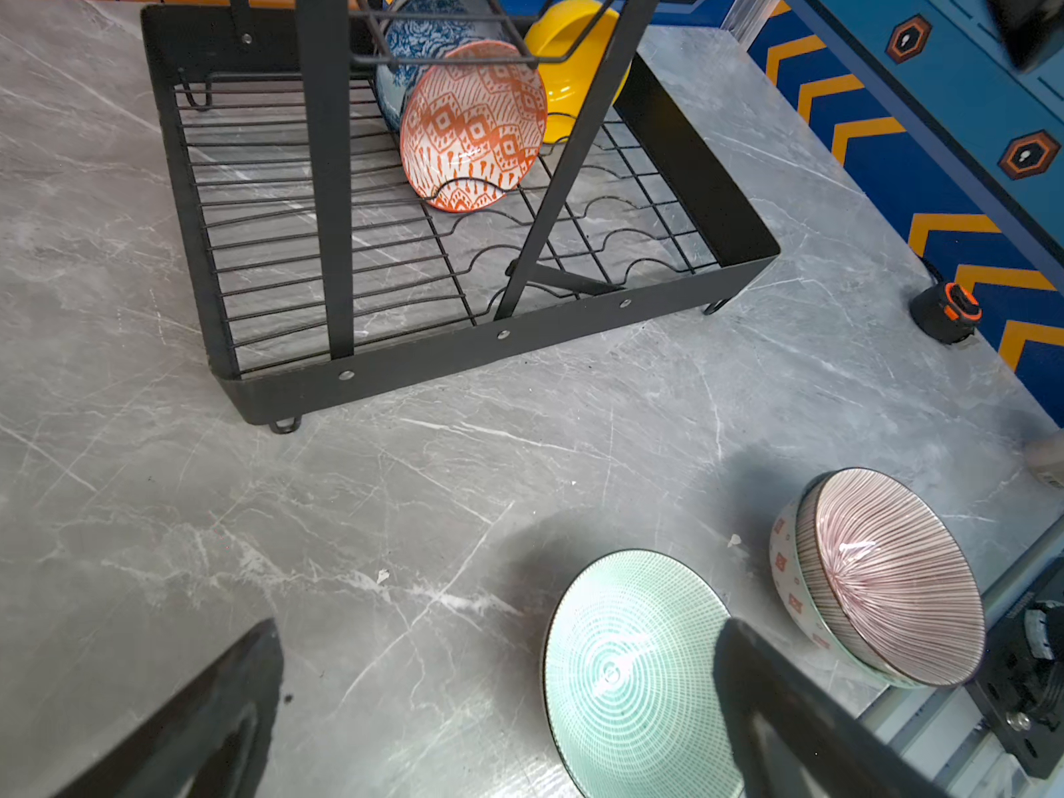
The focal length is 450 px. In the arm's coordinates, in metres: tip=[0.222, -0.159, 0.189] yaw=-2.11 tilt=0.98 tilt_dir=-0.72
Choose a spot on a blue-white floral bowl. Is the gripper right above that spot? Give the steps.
Blue-white floral bowl: at (417, 37)
Going straight down, the gripper lands at: (412, 647)
Error right in the image ≈ -0.038 m
Error up in the image ≈ 0.414 m
Image right, in the arm's axes = (cos(yaw), sin(yaw)) = (cos(-2.11), sin(-2.11)) = (-0.513, -0.858)
Image up, in the arm's axes = (-sin(yaw), cos(yaw)) = (0.858, -0.513)
Move = error right · image right + error up · image up = -0.038 · (-0.513, -0.858) + 0.414 · (0.858, -0.513) = (0.375, -0.180) m
New position = tip + move = (0.222, -0.159) + (0.375, -0.180) = (0.597, -0.339) m
Distance to move = √(0.375² + (-0.180)²) = 0.416 m
Lined up (within 0.02 m)? 0.416 ≥ 0.02, so no
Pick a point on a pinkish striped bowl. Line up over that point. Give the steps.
Pinkish striped bowl: at (892, 586)
Going straight down, the gripper lands at: (412, 647)
Error right in the image ≈ 0.314 m
Error up in the image ≈ 0.032 m
Image right, in the arm's axes = (cos(yaw), sin(yaw)) = (cos(-2.11), sin(-2.11)) = (-0.513, -0.858)
Image up, in the arm's axes = (-sin(yaw), cos(yaw)) = (0.858, -0.513)
Move = error right · image right + error up · image up = 0.314 · (-0.513, -0.858) + 0.032 · (0.858, -0.513) = (-0.134, -0.286) m
New position = tip + move = (0.222, -0.159) + (-0.134, -0.286) = (0.088, -0.445) m
Distance to move = √((-0.134)² + (-0.286)²) = 0.316 m
Lined up before moving (within 0.02 m)? 0.316 ≥ 0.02, so no
